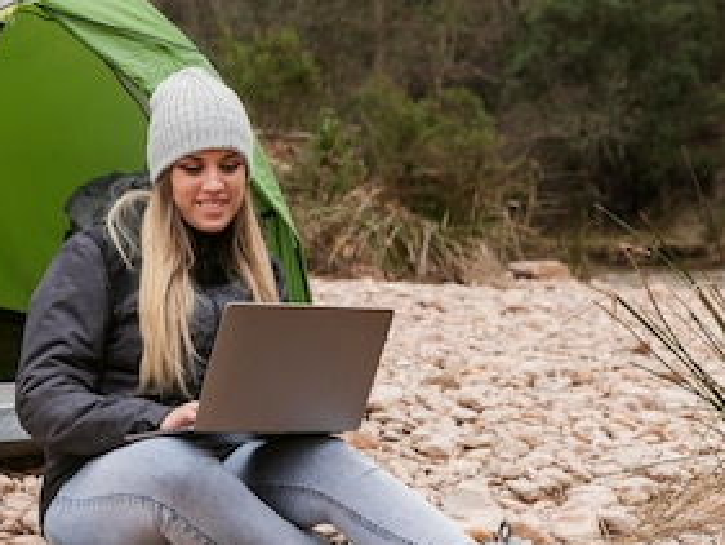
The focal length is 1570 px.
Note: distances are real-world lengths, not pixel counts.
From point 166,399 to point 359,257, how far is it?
548 centimetres

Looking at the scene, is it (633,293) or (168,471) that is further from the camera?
(633,293)

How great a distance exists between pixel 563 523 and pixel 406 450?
820 mm

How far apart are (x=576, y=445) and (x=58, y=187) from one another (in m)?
1.82

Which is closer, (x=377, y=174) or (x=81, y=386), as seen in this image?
(x=81, y=386)

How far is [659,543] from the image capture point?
3668mm

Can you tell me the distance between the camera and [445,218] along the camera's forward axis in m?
9.13

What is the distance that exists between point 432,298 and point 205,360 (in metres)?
4.48

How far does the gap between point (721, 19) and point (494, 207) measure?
9522mm

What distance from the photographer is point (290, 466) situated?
3.17 m

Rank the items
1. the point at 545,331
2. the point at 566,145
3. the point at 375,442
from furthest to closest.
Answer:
1. the point at 566,145
2. the point at 545,331
3. the point at 375,442

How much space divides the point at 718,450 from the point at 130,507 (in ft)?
5.56

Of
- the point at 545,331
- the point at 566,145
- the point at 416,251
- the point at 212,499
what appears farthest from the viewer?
the point at 566,145

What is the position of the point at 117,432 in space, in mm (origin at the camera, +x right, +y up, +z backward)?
(-482, -315, -3071)

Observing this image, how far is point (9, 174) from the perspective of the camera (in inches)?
197

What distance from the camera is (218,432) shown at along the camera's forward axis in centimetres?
302

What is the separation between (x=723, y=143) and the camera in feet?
56.2

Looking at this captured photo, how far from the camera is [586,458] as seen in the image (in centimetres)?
453

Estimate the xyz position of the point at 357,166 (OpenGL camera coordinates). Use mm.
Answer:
(-31, 620, -9179)

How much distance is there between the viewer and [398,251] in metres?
8.86

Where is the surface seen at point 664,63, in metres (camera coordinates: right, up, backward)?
(3.26, 2.27, -17.12)

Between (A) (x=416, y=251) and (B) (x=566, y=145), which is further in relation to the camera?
(B) (x=566, y=145)

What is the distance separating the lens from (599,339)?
21.8 feet
